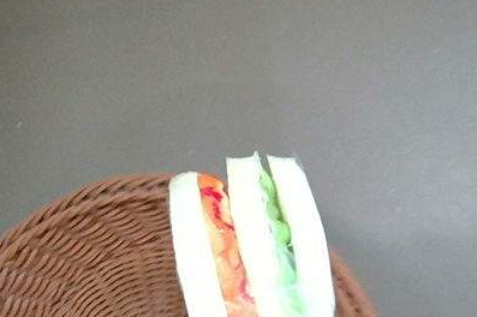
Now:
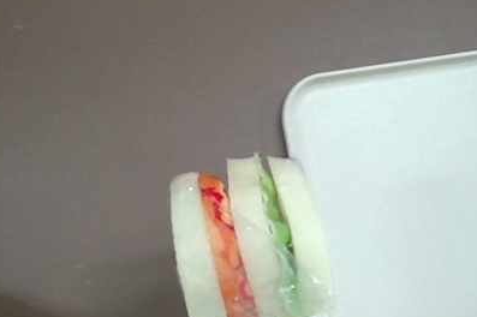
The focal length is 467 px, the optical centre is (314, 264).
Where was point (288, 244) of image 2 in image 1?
moved
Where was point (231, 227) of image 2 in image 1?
moved
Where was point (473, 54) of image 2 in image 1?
out of view
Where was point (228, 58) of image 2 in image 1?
out of view
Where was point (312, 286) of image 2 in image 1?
moved
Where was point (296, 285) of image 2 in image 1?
moved
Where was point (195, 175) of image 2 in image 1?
moved
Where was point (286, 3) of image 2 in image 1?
out of view
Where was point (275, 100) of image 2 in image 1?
out of view
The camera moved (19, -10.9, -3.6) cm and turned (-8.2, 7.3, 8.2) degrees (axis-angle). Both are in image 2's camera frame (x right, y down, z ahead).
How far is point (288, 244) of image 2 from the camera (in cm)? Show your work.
In image 1: it moved, so can't triangulate
Depth ≈ 15.6 cm
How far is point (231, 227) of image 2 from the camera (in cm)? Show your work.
In image 1: it moved, so can't triangulate
Depth ≈ 15.8 cm
